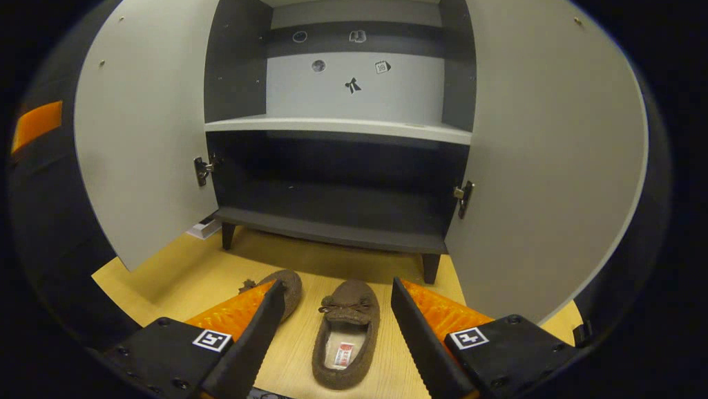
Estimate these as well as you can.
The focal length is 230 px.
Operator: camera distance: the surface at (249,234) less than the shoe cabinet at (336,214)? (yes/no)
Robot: No
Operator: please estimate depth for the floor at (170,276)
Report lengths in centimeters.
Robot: 33.0
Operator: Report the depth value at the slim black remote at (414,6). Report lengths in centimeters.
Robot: Can't see any slim black remote
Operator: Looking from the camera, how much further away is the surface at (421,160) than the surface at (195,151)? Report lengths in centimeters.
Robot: 22.8
